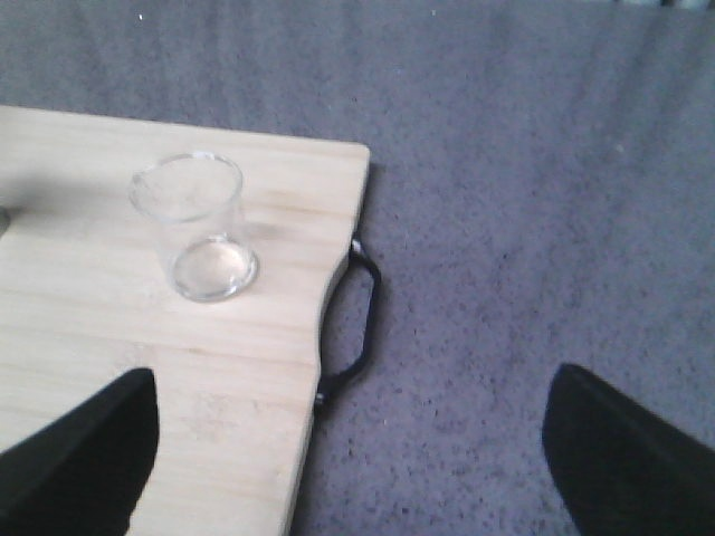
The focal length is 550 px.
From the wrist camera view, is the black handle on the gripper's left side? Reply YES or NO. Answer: YES
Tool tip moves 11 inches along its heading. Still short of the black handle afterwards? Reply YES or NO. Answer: NO
